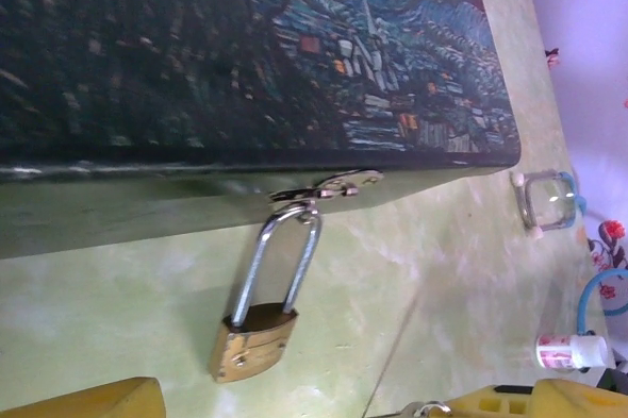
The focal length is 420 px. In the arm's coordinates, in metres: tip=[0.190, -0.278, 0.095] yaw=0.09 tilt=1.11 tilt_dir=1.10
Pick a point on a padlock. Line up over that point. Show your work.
Padlock: pixel (253, 334)
Going straight down, the gripper lands at: (178, 377)
Gap right in the picture ~ 0.012 m
Gap up in the picture ~ 0.015 m
Picture right, in the arm's axes = (cos(yaw), sin(yaw)) = (cos(0.09), sin(0.09)) = (0.996, 0.090)
Picture up, in the arm's axes = (-sin(yaw), cos(yaw)) = (-0.090, 0.996)
Move = gap right * picture right + gap up * picture up = 0.012 * (0.996, 0.090) + 0.015 * (-0.090, 0.996) = (0.011, 0.016) m
Goal = tip + move = (0.190, -0.278) + (0.011, 0.016) = (0.201, -0.262) m
Length of the move = sqrt(0.011**2 + 0.016**2) = 0.019 m
Lined up before moving (within 0.02 m)? 0.019 < 0.02, so yes
